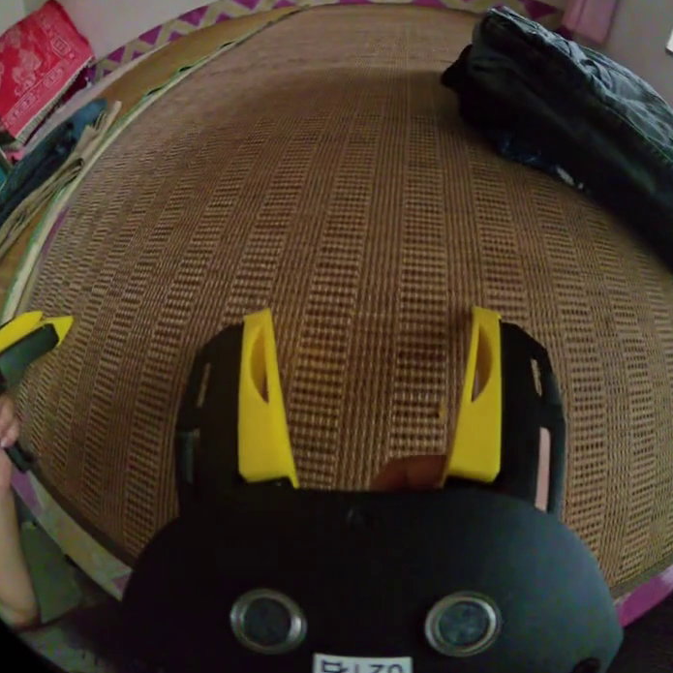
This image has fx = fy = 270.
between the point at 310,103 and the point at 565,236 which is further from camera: Of the point at 310,103 and the point at 565,236, the one with the larger depth is the point at 310,103.
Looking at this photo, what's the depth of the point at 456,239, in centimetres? The camera depth at the point at 456,239 is 17.8 cm.
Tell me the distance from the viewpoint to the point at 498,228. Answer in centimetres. Measured from the camera, the point at 498,228 is 17.8 cm away.
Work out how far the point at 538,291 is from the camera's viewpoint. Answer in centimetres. The camera depth at the point at 538,291 is 15.6 cm.
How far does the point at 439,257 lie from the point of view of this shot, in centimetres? The point at 439,257 appears at a camera distance of 17.4 cm.
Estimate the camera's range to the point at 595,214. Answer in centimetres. The depth of the point at 595,214 is 16.8 cm.
